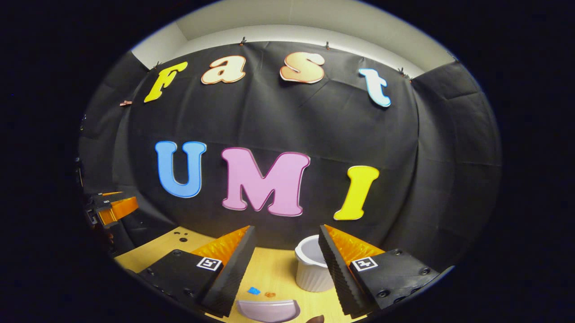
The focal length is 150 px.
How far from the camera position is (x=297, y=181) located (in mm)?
592

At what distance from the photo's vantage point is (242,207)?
604 mm

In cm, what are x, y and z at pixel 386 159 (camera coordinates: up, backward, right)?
(2.9, -60.4, 49.7)

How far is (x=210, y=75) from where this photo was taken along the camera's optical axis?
488 millimetres

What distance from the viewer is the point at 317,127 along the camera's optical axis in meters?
0.561

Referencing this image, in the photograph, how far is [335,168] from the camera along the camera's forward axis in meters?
0.590

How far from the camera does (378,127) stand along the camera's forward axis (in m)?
0.577

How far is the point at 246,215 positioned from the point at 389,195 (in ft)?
2.485

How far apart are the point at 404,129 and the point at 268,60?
827 mm

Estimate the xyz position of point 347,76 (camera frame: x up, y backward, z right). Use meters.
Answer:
(0.491, -0.533, 0.292)

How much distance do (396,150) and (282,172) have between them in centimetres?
61.0

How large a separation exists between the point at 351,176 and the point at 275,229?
18.21 inches

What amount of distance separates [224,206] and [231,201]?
5.3cm

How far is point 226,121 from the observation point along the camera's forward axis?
1.766 feet

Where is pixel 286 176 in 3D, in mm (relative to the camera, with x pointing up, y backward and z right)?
(-53, -584, -6)

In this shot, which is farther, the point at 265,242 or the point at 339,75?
the point at 265,242

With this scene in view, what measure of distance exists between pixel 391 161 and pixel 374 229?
0.463 metres

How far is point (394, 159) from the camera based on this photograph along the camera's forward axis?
1.991 ft

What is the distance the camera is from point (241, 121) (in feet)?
1.796
